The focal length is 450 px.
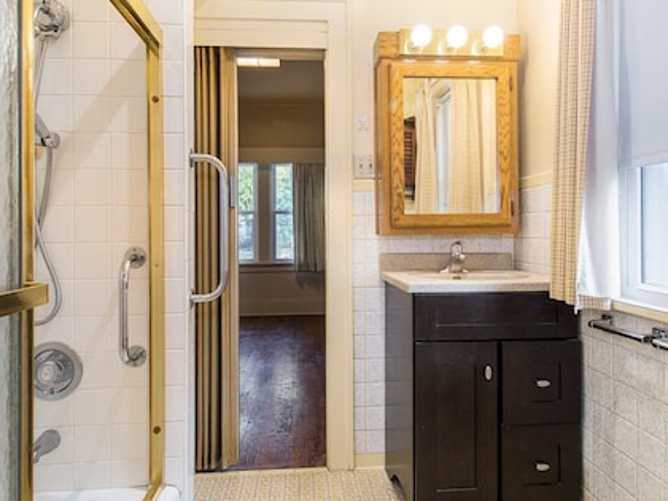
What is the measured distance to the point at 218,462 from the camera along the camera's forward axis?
85.5 inches

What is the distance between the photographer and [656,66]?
4.45 feet

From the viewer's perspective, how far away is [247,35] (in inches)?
83.9

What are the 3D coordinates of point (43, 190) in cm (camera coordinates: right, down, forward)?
(-92, -19, 139)

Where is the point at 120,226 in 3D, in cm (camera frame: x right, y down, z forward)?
(-70, -8, 144)

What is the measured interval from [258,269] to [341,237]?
429cm

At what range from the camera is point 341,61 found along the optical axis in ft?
7.07

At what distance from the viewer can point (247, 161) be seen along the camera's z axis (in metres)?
5.93

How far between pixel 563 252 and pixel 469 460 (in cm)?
82

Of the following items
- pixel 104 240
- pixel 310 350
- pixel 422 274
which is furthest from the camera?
pixel 310 350

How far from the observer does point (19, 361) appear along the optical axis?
78 centimetres

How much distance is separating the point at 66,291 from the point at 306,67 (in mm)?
3668

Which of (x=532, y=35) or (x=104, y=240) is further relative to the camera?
(x=532, y=35)

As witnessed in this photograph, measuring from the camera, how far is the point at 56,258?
4.63 ft

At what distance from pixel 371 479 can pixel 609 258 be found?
4.59 feet

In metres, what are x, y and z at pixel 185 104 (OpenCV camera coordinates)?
(-0.49, -0.48, 1.48)

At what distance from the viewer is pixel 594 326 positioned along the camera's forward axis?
5.20ft

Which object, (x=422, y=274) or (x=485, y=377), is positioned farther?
(x=422, y=274)

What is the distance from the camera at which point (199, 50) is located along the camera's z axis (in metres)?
2.14

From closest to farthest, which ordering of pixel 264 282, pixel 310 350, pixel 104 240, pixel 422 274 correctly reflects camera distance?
1. pixel 104 240
2. pixel 422 274
3. pixel 310 350
4. pixel 264 282

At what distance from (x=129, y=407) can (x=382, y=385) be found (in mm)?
1173

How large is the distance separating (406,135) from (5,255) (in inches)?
66.9
